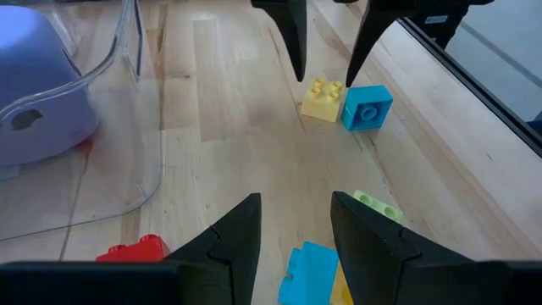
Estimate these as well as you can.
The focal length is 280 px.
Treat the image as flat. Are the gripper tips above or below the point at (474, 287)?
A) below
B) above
B) above
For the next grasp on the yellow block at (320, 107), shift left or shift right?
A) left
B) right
B) right
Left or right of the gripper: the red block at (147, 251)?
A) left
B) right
A) left
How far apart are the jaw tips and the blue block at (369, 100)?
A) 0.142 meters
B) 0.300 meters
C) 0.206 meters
A) 0.142 meters
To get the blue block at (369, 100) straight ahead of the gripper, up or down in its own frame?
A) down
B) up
B) up
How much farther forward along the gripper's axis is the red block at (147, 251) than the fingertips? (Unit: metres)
0.017 meters
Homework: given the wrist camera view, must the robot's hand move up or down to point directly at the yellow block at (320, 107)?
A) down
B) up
B) up
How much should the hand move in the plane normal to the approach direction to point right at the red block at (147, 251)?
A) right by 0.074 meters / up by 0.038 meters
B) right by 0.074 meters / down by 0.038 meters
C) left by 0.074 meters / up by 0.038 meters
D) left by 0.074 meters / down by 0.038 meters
D) left by 0.074 meters / down by 0.038 meters
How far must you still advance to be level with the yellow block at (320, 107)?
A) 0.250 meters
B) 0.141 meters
B) 0.141 meters
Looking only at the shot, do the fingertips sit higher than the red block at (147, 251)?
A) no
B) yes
B) yes
